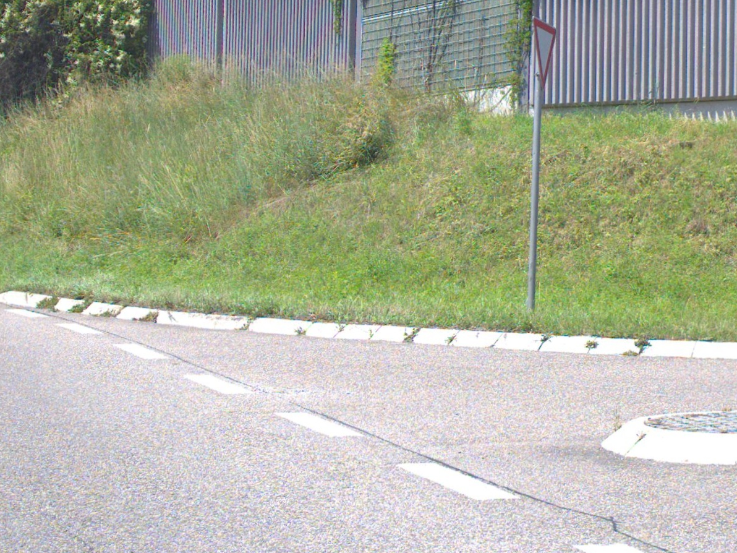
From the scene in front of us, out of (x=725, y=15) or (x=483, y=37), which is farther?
(x=483, y=37)

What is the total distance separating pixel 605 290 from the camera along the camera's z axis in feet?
80.8

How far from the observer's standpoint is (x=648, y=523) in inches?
394

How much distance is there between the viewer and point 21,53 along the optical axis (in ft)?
147

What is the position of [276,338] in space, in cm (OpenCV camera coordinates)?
(-89, 60, 2065)

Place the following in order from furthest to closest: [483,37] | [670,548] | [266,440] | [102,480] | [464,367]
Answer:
[483,37] > [464,367] > [266,440] > [102,480] > [670,548]

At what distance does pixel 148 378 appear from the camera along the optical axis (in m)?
17.1

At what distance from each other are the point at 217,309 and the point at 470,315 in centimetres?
383

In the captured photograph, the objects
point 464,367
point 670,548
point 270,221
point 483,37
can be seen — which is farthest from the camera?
point 483,37

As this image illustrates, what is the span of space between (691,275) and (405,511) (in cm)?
1522

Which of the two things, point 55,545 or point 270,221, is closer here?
point 55,545

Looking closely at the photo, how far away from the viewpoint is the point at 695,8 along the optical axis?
31.5m

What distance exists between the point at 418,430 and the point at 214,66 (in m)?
24.5

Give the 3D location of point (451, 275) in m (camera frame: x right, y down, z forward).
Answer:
(1.05, -0.01, 26.87)

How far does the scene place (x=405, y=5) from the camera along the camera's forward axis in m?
36.5

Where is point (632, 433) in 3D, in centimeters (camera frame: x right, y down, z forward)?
(161, 95, 1286)

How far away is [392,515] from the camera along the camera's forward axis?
10.2 metres

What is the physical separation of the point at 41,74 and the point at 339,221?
16423 millimetres

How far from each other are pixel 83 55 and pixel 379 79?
12.6 m

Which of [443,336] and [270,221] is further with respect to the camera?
[270,221]

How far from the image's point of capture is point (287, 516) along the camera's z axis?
33.4ft

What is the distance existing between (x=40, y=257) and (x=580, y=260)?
1114 cm

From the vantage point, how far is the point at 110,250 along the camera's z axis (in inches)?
1294
